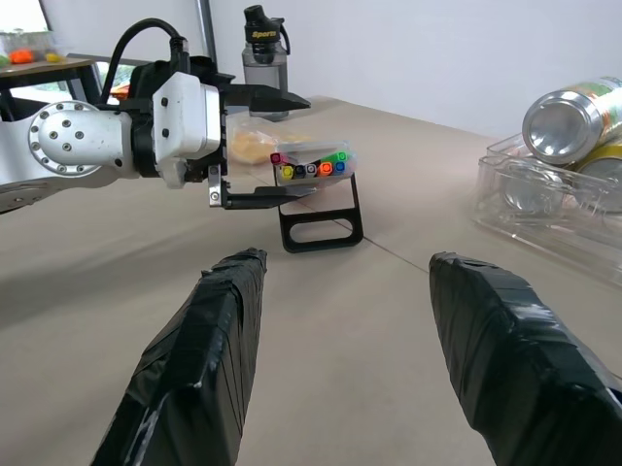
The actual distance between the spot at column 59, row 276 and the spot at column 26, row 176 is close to one hundred ten millimetres.
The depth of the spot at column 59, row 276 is three hundred thirty-two millimetres.
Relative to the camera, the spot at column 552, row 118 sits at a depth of three hundred ten millimetres.
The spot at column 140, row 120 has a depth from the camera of two hundred seventy-two millimetres.
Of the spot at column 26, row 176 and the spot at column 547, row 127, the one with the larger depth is the spot at column 547, row 127.
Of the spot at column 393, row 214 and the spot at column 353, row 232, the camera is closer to the spot at column 353, row 232.
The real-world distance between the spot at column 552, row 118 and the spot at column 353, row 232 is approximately one hundred eighty-seven millimetres.
